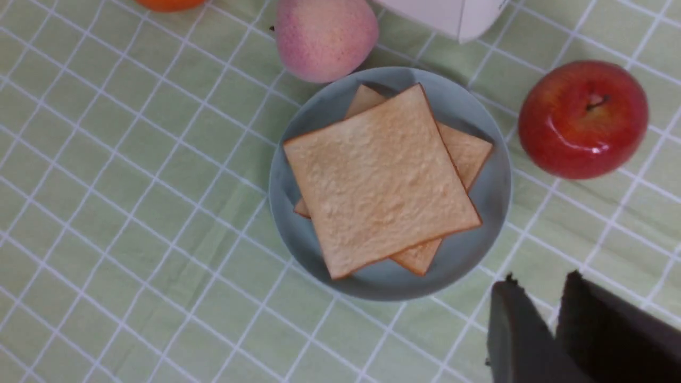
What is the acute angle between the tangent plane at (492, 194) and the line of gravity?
Approx. 54 degrees
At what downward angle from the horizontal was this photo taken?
Approx. 75 degrees
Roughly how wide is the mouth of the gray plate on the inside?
Approx. 17.7 centimetres
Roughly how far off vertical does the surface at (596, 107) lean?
Approx. 78 degrees
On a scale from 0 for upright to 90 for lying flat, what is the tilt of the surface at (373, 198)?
Approx. 89 degrees
